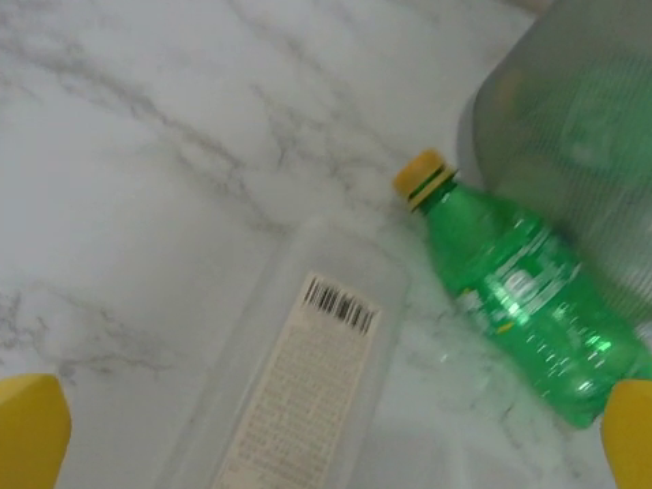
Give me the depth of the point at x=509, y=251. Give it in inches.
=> 9.9 in
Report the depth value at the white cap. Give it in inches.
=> Not visible
